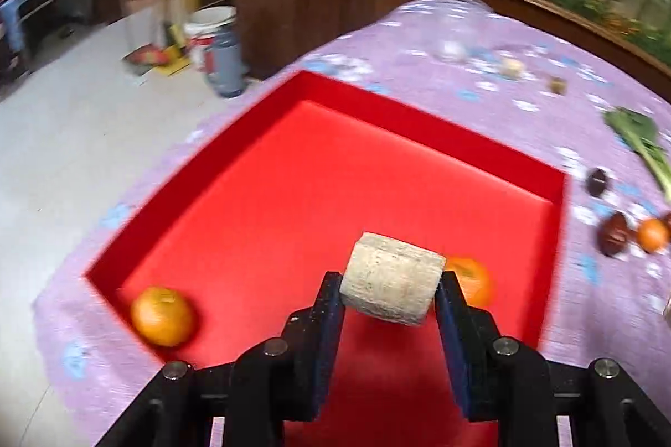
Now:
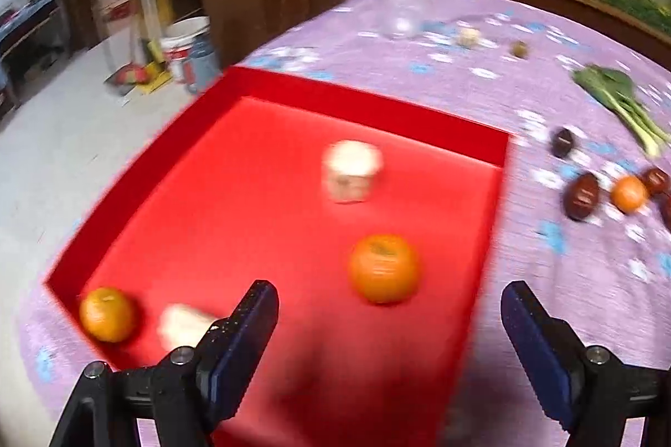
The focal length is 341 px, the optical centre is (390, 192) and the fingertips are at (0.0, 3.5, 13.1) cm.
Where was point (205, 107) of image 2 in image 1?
[267, 106]
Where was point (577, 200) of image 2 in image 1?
[611, 238]
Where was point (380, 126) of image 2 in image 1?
[438, 148]
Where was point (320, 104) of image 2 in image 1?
[379, 118]
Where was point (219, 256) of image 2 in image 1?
[282, 262]
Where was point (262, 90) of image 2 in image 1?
[321, 96]
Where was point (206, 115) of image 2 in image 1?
[267, 114]
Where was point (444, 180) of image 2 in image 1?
[499, 208]
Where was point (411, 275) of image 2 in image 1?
[484, 297]
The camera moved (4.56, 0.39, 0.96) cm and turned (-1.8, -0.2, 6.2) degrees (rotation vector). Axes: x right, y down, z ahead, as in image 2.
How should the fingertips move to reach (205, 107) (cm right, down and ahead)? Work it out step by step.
Same point in image 1: (267, 106)
Lens distortion: too large to triangulate
Estimated depth ≈ 23.9 cm
Right of the camera ≈ -15.0 cm
Down from the camera ≈ -6.9 cm
From the fingertips = (right, down, depth) - fingertips = (-15.0, -6.9, 23.9) - (0.0, 3.5, 13.1) = (-15.0, -10.4, 10.8) cm
Between the fingers? no
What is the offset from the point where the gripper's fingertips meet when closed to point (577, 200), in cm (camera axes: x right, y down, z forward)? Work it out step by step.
Same point in image 1: (611, 238)
Lens distortion: too large to triangulate
Estimated depth ≈ 22.6 cm
Right of the camera ≈ 13.9 cm
Down from the camera ≈ 0.6 cm
From the fingertips = (right, down, depth) - fingertips = (13.9, 0.6, 22.6) - (0.0, 3.5, 13.1) = (13.9, -2.9, 9.5) cm
Between the fingers? no
